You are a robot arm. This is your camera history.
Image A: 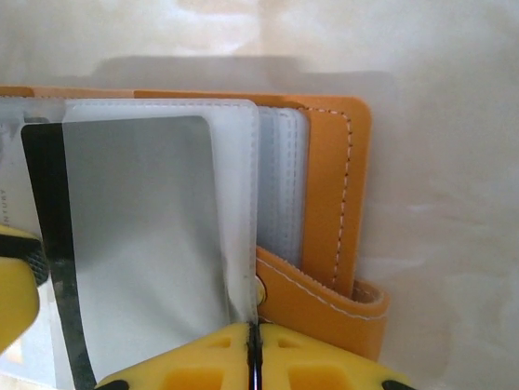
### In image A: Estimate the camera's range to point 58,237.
10.0 cm

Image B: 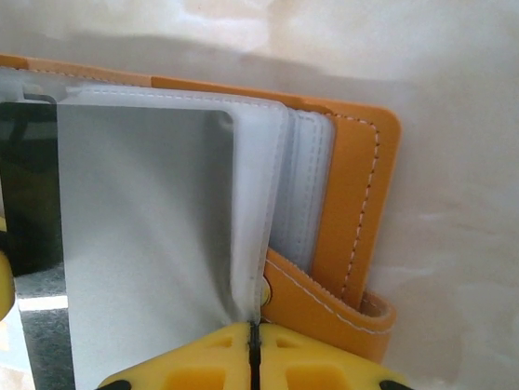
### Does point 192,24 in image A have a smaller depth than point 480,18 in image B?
no

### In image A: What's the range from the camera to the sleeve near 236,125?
7.6 cm

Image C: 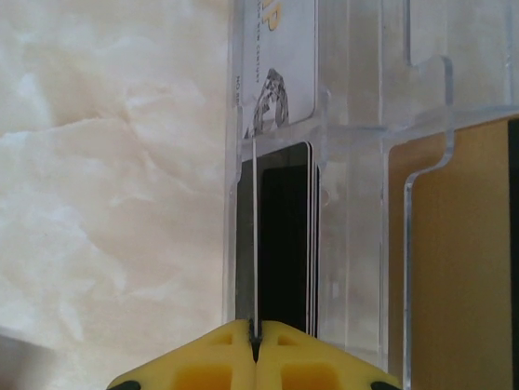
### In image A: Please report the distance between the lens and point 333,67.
8.1 cm

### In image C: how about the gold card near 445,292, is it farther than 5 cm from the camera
yes

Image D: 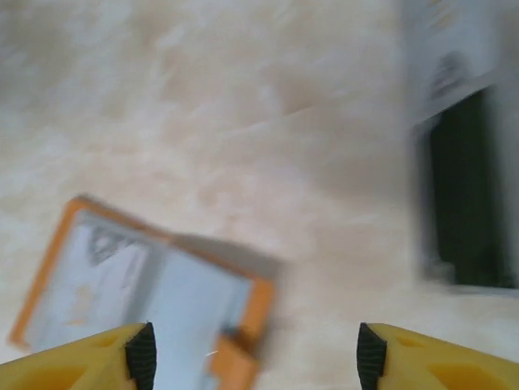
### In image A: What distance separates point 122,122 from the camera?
8.5 cm

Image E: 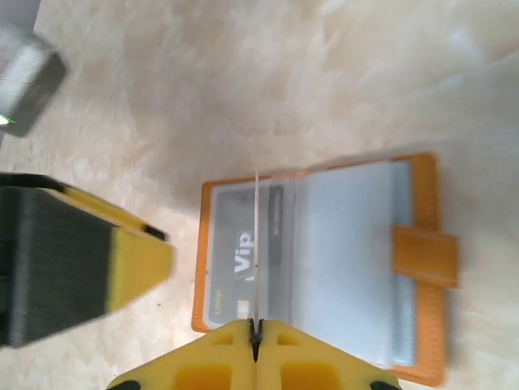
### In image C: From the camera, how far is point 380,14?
16.4 cm

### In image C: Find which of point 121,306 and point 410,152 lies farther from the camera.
point 121,306

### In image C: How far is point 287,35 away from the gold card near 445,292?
9.2 cm

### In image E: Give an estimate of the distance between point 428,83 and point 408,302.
11.2 cm

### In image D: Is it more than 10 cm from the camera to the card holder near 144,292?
yes

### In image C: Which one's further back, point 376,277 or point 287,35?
point 376,277

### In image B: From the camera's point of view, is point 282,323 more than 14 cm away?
no

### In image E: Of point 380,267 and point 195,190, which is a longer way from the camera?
point 195,190

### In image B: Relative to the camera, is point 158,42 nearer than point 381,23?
no

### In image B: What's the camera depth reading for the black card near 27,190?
8.5 cm

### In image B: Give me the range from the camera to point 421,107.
7.5 cm

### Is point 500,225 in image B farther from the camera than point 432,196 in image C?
no

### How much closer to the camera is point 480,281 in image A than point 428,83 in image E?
11.5 cm

